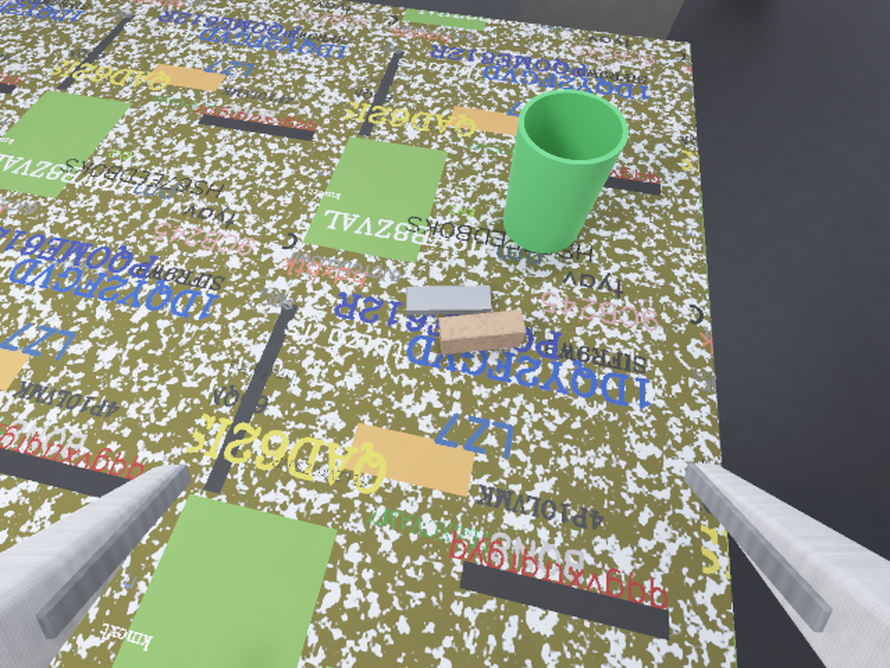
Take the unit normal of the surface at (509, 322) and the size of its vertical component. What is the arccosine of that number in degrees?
0 deg.
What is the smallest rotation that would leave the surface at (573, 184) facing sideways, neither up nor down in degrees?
2 deg.
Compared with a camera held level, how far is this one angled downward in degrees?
65 deg.
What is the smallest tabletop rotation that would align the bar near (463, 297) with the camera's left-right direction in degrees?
1 deg.
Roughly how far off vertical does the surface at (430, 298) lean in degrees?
90 deg.
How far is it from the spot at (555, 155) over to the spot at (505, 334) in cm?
15.1 cm.
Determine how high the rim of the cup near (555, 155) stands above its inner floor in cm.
8.5 cm.
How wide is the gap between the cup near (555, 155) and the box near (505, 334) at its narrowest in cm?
6.7 cm.
